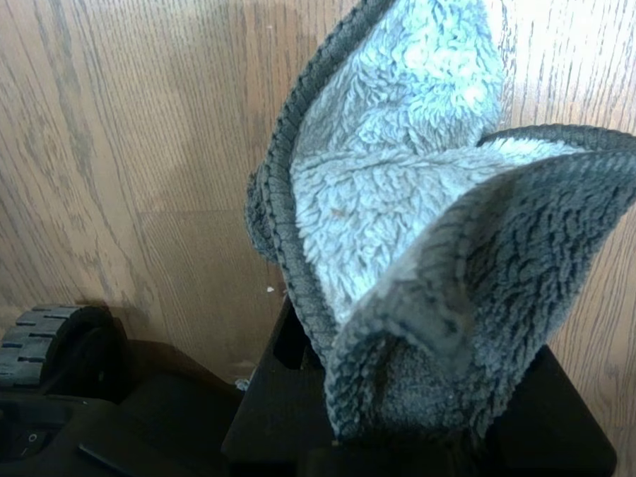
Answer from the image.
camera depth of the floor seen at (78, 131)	0.493m
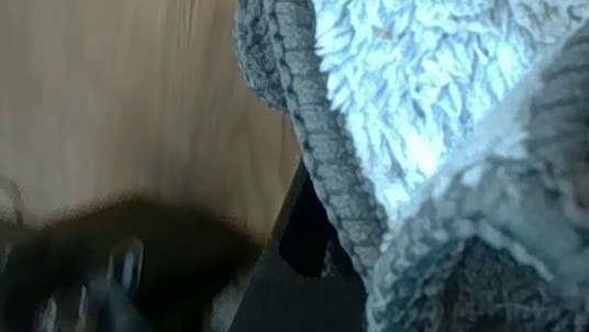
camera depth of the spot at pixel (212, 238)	0.643m
